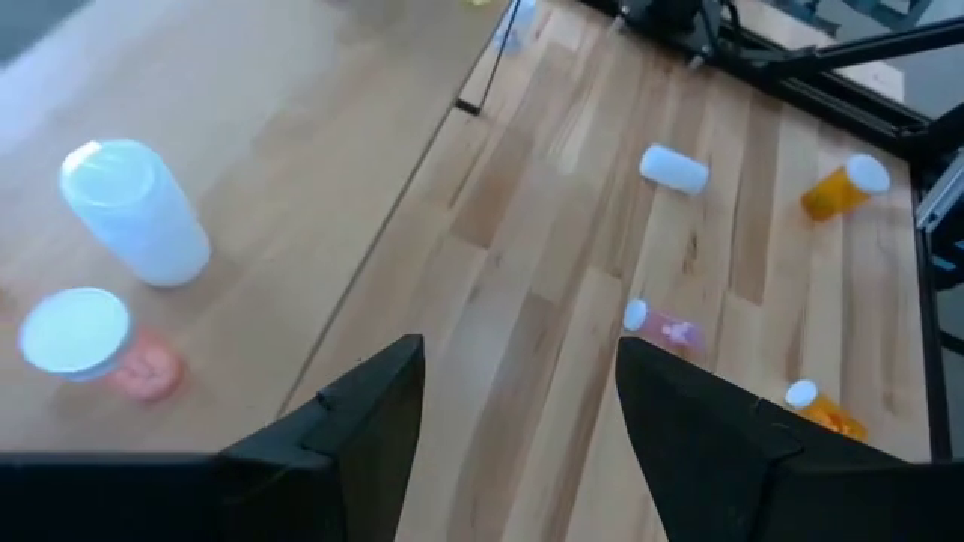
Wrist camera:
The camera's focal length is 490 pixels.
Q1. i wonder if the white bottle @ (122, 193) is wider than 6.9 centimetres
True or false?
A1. false

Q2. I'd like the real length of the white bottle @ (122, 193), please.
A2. approx. 6.4 centimetres

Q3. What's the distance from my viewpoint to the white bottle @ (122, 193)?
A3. approx. 16.1 centimetres

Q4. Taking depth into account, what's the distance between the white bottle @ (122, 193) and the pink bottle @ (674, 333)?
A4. approx. 39.6 centimetres

